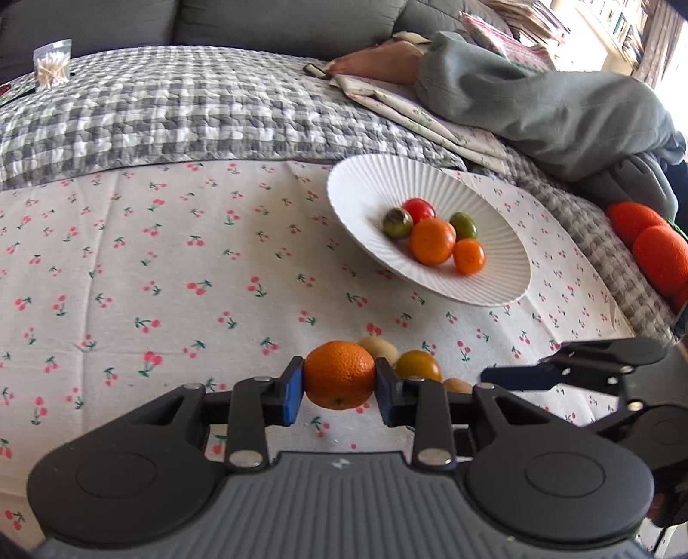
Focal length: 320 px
Tell me how far into the scene pixel (254,419) sits, measured from the camera. Answer in a sentence.
The depth is 7.7 cm.

Which is the far one, the orange at (340,374) or pixel (277,74)? Tell me briefly.
Looks like pixel (277,74).

Relative to the camera, is pixel (535,398) nearer than pixel (250,170)?
Yes

Does pixel (133,443) appear closer to the camera than pixel (370,176) in this picture?
Yes

I need the actual distance from the orange at (340,374) to pixel (226,89), not the on-screen one. Tell me briefly.
37.1 cm or so.

Based on this photo, what's the distance between pixel (133,443) and pixel (277,74)? Tell me briefly.
Looks like 54.7 cm.

From where this photo was taken, how far away is pixel (226,89)? Answer in a sentence.
That's 32.5 cm.

